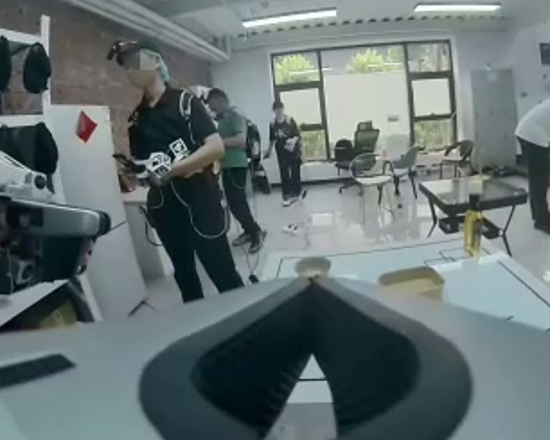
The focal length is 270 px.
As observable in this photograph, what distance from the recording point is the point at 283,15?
2580mm

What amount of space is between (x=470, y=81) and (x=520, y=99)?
3.414 ft

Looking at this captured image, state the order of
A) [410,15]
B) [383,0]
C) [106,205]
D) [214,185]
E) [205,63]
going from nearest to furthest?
[214,185], [106,205], [383,0], [410,15], [205,63]

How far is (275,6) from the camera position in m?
3.01

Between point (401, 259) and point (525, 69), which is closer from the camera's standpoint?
point (401, 259)

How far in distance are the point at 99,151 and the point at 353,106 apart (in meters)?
3.94

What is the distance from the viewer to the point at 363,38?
369.2 centimetres

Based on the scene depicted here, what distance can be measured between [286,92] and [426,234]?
10.737 feet

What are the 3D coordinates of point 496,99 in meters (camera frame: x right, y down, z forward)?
(3.872, -1.885, 3.426)

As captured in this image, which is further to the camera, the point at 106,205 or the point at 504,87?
the point at 504,87

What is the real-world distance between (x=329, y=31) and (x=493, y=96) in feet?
10.41

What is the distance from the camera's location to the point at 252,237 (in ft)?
9.78

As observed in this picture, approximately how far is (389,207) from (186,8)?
3645 millimetres

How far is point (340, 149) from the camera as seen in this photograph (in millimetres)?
4581

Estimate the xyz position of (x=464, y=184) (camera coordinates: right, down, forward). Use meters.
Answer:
(1.466, -0.209, 1.797)

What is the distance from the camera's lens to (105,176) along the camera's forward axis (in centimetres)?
176.2

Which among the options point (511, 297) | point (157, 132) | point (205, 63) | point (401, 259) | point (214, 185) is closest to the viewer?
point (511, 297)

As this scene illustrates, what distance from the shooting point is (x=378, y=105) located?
163.20 inches

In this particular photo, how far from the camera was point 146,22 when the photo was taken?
2.34 metres

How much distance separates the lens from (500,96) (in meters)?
3.38

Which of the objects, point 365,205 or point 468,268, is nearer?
point 468,268

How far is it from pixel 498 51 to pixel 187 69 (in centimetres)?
552.5

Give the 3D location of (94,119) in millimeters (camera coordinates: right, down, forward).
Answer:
(-1239, -600, 1589)
